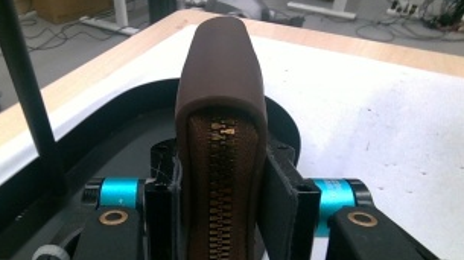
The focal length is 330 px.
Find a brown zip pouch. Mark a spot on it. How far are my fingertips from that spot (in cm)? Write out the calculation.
Where the fingertips would meet: at (219, 170), depth ~ 11.2 cm
Brown zip pouch: at (219, 114), depth ~ 8.1 cm
Ahead = object depth - fingertip depth = 8.1 - 11.2 = -3.1 cm
Right of the fingertips ~ -0.3 cm
Down from the fingertips ~ -1.4 cm
Distance = sqrt(ahead**2 + right**2 + down**2) = sqrt((-3.1)**2 + (-0.3)**2 + (-1.4)**2) = 3.4 cm
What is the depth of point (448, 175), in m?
0.247
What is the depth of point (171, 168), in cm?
8.9
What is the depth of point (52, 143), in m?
0.203
